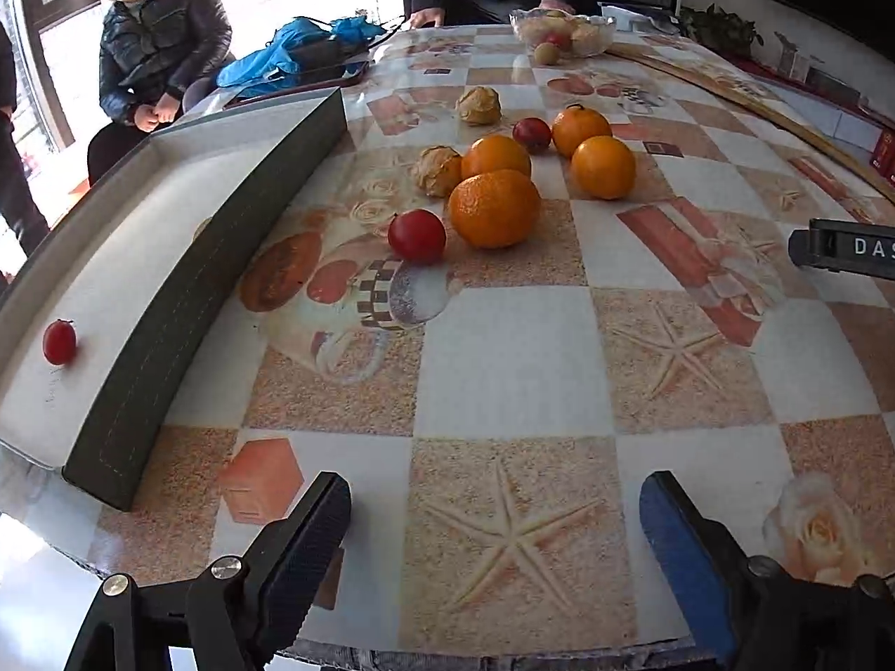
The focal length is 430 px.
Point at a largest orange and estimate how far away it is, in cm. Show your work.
Pixel: (494, 210)
Endpoints: (449, 220), (540, 200)
Size in the image = sqrt((540 - 449)^2 + (220 - 200)^2) = 93 px
Physical size: about 3.8 cm
Depth = focal length * physical size / size in the image = 430 * 3.8 / 93 = 17.6 cm
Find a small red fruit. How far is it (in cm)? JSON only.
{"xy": [416, 235], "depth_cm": 16.5}
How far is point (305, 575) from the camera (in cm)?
7.9
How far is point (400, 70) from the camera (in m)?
0.36
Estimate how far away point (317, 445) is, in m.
0.13
